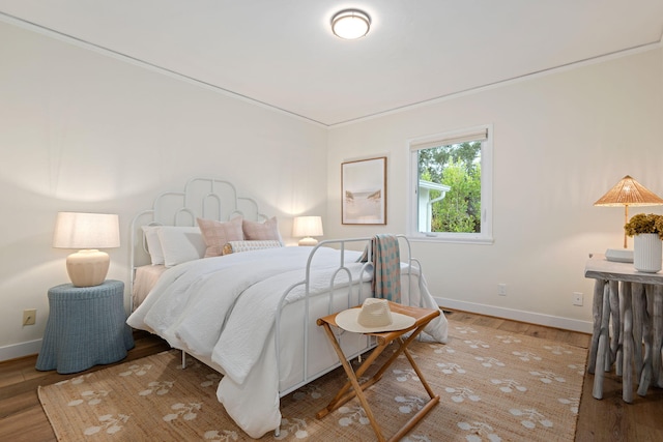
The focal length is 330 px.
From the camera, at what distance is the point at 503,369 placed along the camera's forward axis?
2.26 meters

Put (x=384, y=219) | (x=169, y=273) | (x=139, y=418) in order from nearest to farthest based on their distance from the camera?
(x=139, y=418) → (x=169, y=273) → (x=384, y=219)

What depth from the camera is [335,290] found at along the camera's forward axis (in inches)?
77.0

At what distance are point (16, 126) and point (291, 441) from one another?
9.33 feet

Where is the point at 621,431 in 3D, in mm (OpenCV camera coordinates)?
(1407, 1022, 1600)

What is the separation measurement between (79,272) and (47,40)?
1.80 meters

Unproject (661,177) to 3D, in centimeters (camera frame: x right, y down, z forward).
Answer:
(263, -35, 262)

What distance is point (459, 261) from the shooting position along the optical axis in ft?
12.1

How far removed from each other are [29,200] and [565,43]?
14.2ft

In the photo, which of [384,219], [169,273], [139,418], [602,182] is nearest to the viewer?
[139,418]

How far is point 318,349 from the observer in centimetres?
179

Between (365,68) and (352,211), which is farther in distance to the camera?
(352,211)

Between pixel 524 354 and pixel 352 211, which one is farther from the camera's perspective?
pixel 352 211

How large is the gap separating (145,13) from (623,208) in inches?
159

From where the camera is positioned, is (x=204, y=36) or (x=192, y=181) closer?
(x=204, y=36)

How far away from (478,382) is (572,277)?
166 cm

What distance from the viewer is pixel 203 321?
69.9 inches

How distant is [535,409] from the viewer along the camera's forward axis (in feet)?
5.87

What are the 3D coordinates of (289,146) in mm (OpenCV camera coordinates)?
(-562, -999, 4410)

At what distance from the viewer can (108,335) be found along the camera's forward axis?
233 centimetres

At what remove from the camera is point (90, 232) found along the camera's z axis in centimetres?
238

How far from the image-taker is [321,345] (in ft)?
5.94

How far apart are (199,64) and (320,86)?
1.20 metres
